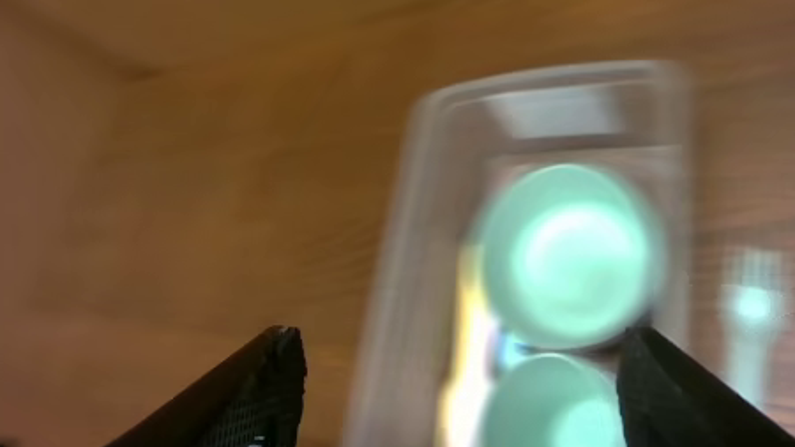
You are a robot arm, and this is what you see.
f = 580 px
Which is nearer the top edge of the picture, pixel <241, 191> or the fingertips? Pixel <241, 191>.
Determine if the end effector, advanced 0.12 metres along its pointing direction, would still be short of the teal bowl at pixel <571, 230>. Yes.
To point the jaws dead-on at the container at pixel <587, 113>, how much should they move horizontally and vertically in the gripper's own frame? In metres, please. 0.095 metres right, 0.075 metres down.
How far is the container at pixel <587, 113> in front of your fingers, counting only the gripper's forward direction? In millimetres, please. 310 millimetres.
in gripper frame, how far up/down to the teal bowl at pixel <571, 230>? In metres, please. 0.154 metres down.
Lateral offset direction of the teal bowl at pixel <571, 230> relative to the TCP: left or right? Right.
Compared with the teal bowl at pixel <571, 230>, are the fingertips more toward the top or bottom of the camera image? Bottom.
